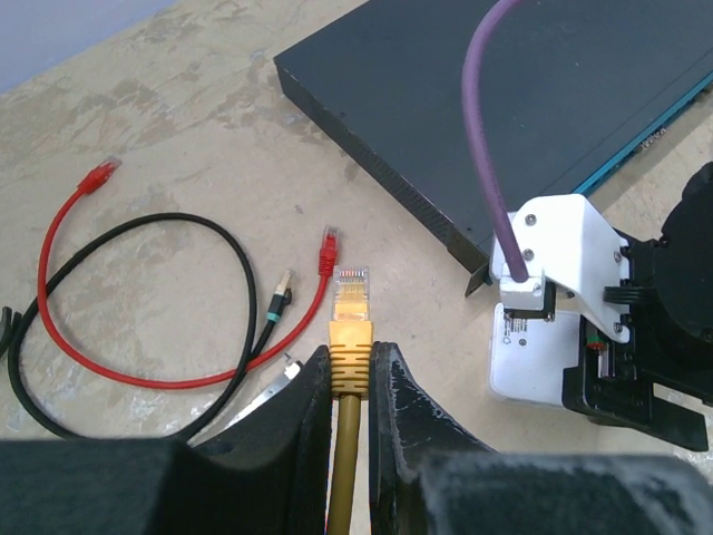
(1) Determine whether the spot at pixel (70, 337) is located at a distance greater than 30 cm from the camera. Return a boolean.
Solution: true
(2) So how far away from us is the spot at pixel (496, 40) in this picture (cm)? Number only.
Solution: 44.5
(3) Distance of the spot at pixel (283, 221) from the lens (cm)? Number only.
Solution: 43.0
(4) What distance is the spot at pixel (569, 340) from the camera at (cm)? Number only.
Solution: 32.2
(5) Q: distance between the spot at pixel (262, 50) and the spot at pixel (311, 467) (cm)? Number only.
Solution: 52.9
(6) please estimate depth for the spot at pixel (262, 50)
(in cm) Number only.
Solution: 52.8
